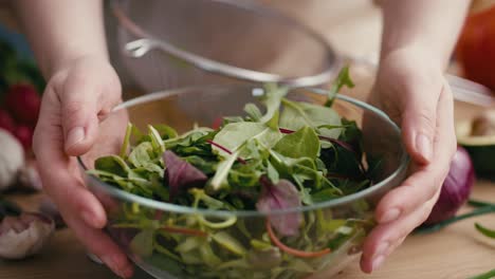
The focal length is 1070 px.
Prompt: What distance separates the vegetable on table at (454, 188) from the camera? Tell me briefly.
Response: 90 cm from the camera.

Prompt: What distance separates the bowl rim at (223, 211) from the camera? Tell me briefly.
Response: 67 cm from the camera.

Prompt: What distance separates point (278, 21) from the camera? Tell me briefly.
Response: 123 cm from the camera.

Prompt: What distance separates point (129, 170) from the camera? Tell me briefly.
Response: 73 cm from the camera.

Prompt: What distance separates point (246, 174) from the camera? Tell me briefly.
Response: 70 cm from the camera.

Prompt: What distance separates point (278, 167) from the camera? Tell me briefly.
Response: 73 cm from the camera.

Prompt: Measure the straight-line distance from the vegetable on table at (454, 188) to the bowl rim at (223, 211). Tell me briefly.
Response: I'd say 29 cm.

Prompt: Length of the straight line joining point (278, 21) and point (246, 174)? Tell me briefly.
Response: Around 56 cm, point to point.

